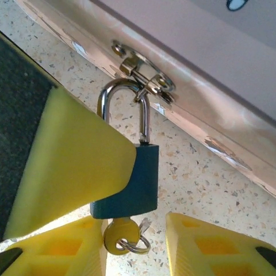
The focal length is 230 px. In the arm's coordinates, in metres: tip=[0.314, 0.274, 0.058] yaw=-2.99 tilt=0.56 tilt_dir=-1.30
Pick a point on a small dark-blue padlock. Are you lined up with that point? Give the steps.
Small dark-blue padlock: pixel (131, 181)
Going straight down, the gripper lands at: (137, 223)
Error right in the image ≈ 0.000 m
Error up in the image ≈ 0.018 m
Image right, in the arm's axes = (cos(yaw), sin(yaw)) = (cos(-2.99), sin(-2.99)) = (-0.989, -0.151)
Image up, in the arm's axes = (-sin(yaw), cos(yaw)) = (0.151, -0.989)
Move = error right * image right + error up * image up = 0.000 * (-0.989, -0.151) + 0.018 * (0.151, -0.989) = (0.003, -0.018) m
Target = tip + move = (0.314, 0.274) + (0.003, -0.018) = (0.317, 0.256) m
Length of the move = sqrt(0.003^2 + (-0.018)^2) = 0.018 m
Lined up (within 0.02 m)? 0.018 < 0.02, so yes
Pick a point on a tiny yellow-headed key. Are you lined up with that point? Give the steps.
Tiny yellow-headed key: pixel (120, 234)
Going straight down, the gripper lands at: (137, 223)
Error right in the image ≈ -0.005 m
Error up in the image ≈ -0.001 m
Image right, in the arm's axes = (cos(yaw), sin(yaw)) = (cos(-2.99), sin(-2.99)) = (-0.989, -0.151)
Image up, in the arm's axes = (-sin(yaw), cos(yaw)) = (0.151, -0.989)
Move = error right * image right + error up * image up = -0.005 * (-0.989, -0.151) + (-0.001) * (0.151, -0.989) = (0.005, 0.002) m
Target = tip + move = (0.314, 0.274) + (0.005, 0.002) = (0.319, 0.276) m
Length of the move = sqrt(0.005^2 + 0.002^2) = 0.005 m
Lined up (within 0.02 m)? 0.005 < 0.02, so yes
